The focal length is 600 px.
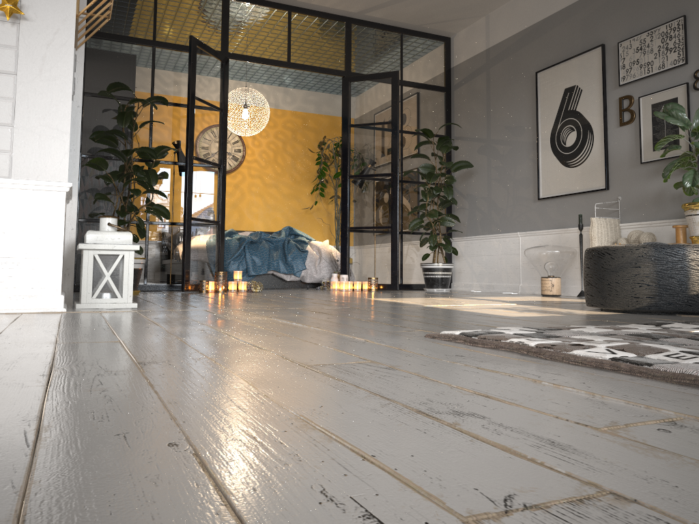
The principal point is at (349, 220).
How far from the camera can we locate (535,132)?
581 centimetres

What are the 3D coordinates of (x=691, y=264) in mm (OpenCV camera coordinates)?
(1609, 205, 2839)

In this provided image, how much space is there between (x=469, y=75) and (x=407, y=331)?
5.38 meters

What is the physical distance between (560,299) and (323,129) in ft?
18.4

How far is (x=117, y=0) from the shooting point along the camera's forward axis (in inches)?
223

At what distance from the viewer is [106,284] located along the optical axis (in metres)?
3.07

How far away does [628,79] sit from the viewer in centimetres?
483

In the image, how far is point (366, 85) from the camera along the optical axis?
21.3ft

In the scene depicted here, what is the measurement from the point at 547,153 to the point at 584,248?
38.9 inches

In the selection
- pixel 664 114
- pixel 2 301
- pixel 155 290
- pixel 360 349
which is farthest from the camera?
pixel 155 290

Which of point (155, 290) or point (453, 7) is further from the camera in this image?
point (453, 7)

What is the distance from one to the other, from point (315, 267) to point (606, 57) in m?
3.55

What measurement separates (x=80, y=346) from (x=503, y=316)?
1.78m

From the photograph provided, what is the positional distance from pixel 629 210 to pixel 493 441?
459cm

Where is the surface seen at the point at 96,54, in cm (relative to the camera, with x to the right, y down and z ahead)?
(-232, -152, 554)

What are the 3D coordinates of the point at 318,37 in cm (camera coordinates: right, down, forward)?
(-33, -197, 650)

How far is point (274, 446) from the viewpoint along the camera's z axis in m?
0.67

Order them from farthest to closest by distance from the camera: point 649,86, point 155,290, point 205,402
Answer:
point 155,290
point 649,86
point 205,402

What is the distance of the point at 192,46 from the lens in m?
5.46

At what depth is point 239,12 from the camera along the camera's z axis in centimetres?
615

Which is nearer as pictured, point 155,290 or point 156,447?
point 156,447

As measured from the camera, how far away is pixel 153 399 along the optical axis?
2.94ft

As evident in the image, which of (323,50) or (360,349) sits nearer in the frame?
(360,349)
